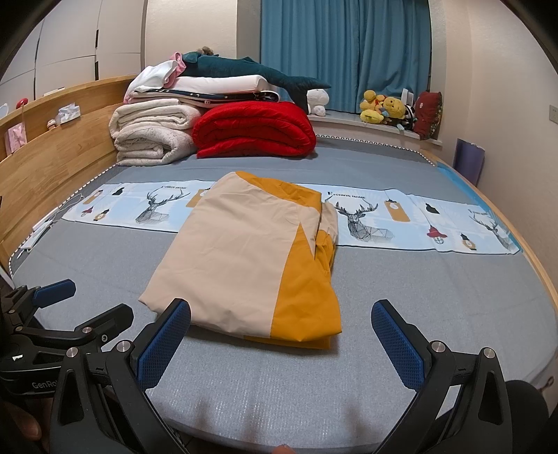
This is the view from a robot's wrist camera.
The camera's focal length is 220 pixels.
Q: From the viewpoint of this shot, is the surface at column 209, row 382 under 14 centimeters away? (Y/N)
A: N
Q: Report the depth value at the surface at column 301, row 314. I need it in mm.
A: Estimated at 263 millimeters.
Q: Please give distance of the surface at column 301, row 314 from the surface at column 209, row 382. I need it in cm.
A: 16.0 centimeters or so.
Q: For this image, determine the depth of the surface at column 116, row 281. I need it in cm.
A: Around 36.1 centimeters.
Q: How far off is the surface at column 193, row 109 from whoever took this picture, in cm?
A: 88.1 centimeters.
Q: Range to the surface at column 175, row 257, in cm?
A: I'd say 32.2 centimeters.
